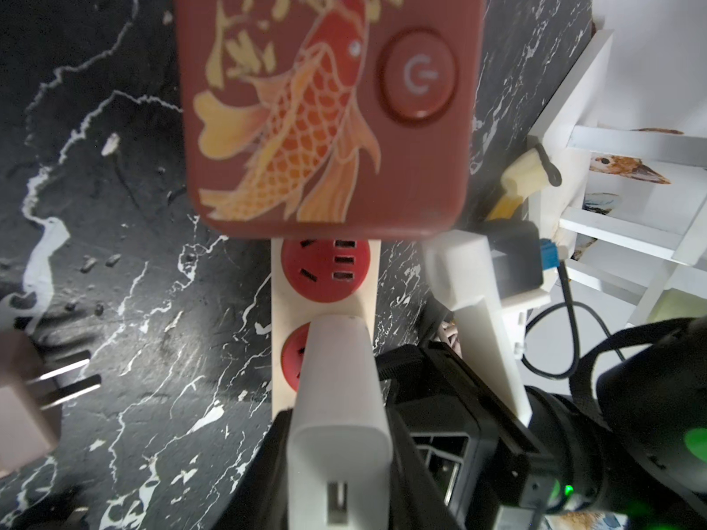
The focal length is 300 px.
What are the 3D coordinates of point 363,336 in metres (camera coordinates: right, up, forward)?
(0.003, -0.026, 0.114)

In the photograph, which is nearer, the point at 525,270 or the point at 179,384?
the point at 525,270

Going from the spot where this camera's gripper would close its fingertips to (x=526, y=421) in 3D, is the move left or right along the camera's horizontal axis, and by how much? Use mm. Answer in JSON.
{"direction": "right", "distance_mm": 83}

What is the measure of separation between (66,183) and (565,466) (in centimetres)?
23.9

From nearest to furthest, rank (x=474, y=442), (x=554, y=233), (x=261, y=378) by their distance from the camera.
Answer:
1. (x=474, y=442)
2. (x=261, y=378)
3. (x=554, y=233)

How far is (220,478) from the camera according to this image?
209 millimetres

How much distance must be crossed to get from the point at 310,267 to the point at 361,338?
0.111 ft

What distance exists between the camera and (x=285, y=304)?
127mm

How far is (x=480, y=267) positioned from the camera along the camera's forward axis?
0.430ft

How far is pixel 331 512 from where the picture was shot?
7.3 cm

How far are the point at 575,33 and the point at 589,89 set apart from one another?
6.9cm

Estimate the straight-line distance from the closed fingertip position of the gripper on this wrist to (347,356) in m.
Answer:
0.02

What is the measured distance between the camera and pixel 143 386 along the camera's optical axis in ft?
0.48

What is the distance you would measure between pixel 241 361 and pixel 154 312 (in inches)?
2.45

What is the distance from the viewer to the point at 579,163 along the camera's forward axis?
0.44 m

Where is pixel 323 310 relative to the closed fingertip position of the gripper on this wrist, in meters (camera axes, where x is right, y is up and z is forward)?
(-0.009, 0.030, 0.033)

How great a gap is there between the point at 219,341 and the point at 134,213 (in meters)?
0.08

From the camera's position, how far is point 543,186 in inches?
13.13

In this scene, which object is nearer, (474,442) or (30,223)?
(30,223)

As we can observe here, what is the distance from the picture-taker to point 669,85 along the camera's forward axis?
1.234 ft

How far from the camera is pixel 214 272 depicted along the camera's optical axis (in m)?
0.15

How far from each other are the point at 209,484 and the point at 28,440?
0.14m

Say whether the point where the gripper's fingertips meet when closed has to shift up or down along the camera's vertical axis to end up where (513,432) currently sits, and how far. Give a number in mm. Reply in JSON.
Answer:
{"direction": "down", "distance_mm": 19}

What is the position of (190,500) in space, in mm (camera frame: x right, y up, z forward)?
(-111, -150, 198)

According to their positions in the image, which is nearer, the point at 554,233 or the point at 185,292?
the point at 185,292

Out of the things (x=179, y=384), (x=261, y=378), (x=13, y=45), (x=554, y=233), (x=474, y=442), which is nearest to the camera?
(x=13, y=45)

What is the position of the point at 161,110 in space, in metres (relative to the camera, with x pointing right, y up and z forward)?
(-0.073, 0.055, 0.108)
